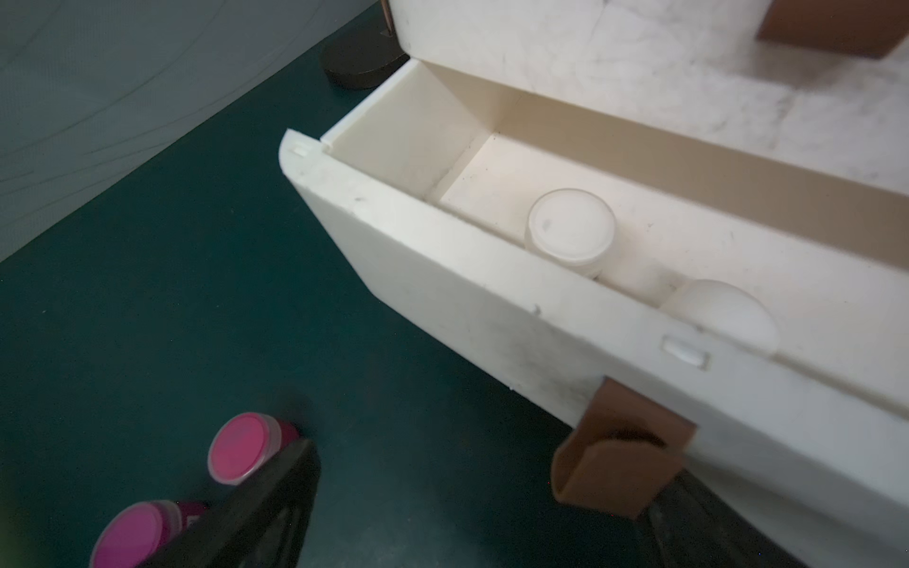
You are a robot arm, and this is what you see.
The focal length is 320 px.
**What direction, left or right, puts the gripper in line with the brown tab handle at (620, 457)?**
Easy: right.

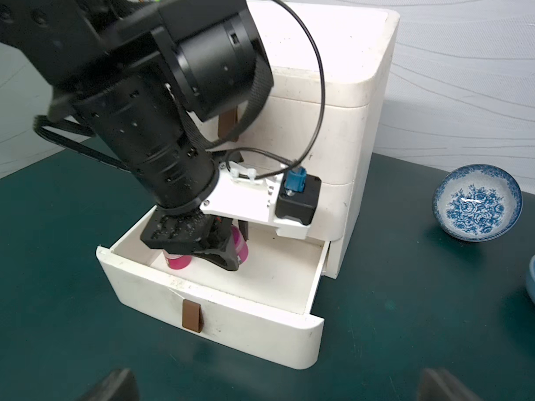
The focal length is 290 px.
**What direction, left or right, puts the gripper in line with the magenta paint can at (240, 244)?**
Easy: left.

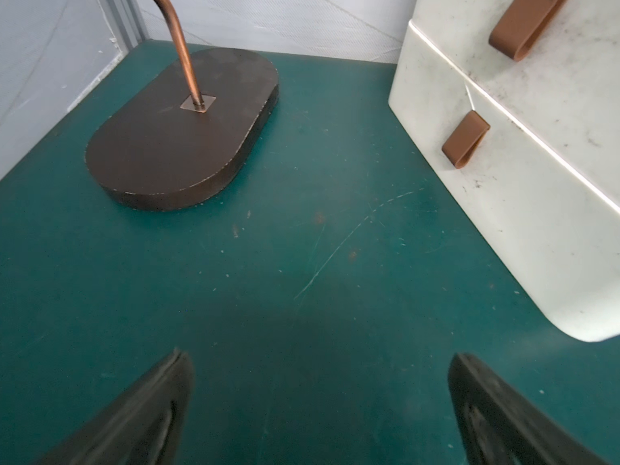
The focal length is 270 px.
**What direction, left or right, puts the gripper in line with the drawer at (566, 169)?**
Easy: right.

